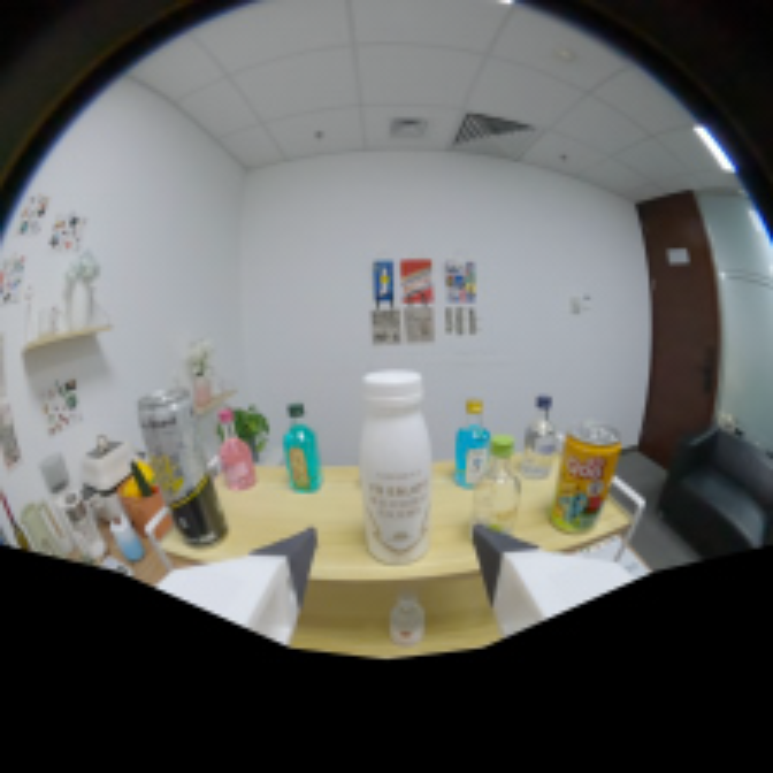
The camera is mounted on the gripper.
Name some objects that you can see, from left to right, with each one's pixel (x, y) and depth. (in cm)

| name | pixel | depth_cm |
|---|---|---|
| black and silver can | [167, 419] | 18.5 |
| pink glass bottle | [236, 457] | 31.7 |
| green potted plant | [250, 426] | 138.0 |
| teal glass bottle | [301, 460] | 31.3 |
| white bottle | [395, 446] | 19.1 |
| small clear bottle | [405, 615] | 24.8 |
| small clear bottle | [471, 439] | 31.1 |
| clear bottle with green cap | [498, 491] | 20.9 |
| small clear bottle | [540, 439] | 30.8 |
| yellow drink can | [591, 453] | 19.4 |

